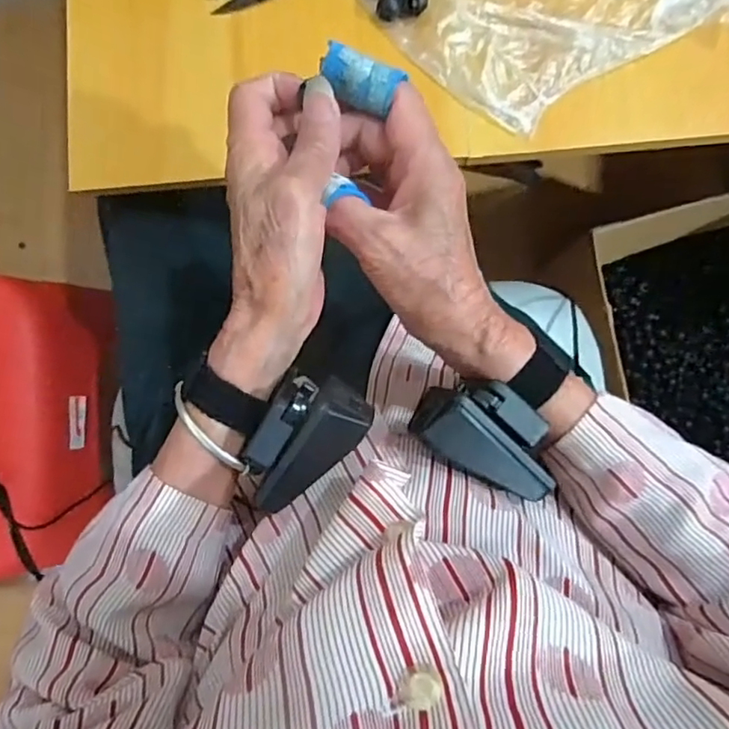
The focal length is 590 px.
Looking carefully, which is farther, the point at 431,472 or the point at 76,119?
the point at 76,119

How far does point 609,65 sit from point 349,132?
23.1 cm

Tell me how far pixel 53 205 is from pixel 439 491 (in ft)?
3.011

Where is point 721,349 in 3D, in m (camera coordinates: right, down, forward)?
(0.454, -0.019, 0.812)

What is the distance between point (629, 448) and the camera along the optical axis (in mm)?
294

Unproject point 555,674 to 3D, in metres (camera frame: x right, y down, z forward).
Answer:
(0.062, 0.102, 0.204)

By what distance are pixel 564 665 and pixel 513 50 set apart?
0.388 metres

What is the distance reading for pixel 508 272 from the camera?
99.0 centimetres

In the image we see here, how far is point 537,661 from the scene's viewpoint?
20.6 centimetres

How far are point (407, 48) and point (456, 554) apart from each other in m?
0.359

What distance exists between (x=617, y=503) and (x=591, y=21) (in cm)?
33.7

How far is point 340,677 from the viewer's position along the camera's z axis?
0.647 ft

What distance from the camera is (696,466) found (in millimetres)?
295

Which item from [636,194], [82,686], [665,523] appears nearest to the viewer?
[82,686]

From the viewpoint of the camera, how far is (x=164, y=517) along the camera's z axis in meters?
0.275

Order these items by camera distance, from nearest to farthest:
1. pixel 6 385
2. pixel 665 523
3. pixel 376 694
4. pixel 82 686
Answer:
pixel 376 694
pixel 82 686
pixel 665 523
pixel 6 385

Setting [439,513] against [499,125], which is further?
[499,125]

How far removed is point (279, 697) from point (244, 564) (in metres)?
0.101

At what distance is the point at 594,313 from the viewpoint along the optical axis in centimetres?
70.2

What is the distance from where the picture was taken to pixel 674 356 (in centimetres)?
81.9

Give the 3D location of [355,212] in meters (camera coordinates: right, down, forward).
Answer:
(-0.005, -0.071, 0.279)

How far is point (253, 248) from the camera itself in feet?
0.849

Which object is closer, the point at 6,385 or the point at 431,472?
the point at 431,472
